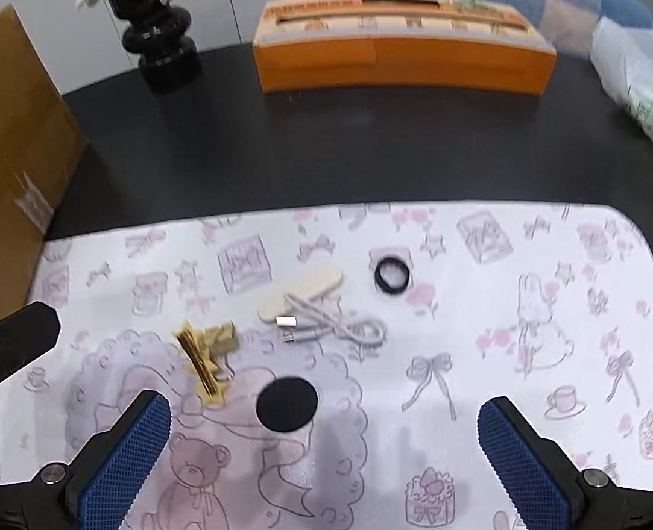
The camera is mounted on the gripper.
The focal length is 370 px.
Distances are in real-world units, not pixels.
straight-line distance the spot at x=54, y=434 to the spot at x=578, y=84: 72.0 centimeters.
the spot at x=54, y=434 depth estimate: 21.4 centimeters.
the spot at x=407, y=288 z-depth: 25.7 centimeters.
the spot at x=578, y=84 depth value: 39.0 centimeters.
